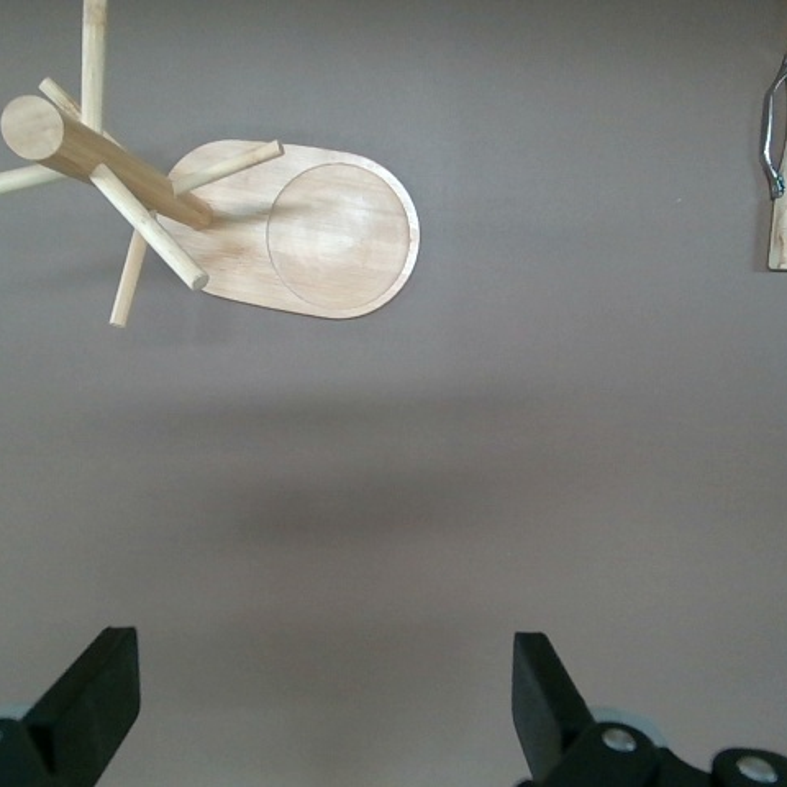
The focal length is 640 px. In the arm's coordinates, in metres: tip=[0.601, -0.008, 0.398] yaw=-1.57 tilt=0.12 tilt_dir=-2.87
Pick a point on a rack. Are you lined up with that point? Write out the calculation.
Rack: pixel (315, 230)
Spot straight below the gripper: (342, 380)
Error right in the image ≈ -0.019 m
Error up in the image ≈ 0.126 m
Image right, in the arm's axes = (cos(yaw), sin(yaw)) = (cos(-1.57), sin(-1.57)) = (0.001, -1.000)
Image up, in the arm's axes = (-sin(yaw), cos(yaw)) = (1.000, 0.001)
Move = error right * image right + error up * image up = -0.019 * (0.001, -1.000) + 0.126 * (1.000, 0.001) = (0.126, 0.019) m
Target = tip + move = (0.601, -0.008) + (0.126, 0.019) = (0.727, 0.011) m
Distance to move = sqrt(0.126^2 + 0.019^2) = 0.127 m
Lined up (within 0.02 m)? 0.127 >= 0.02, so no
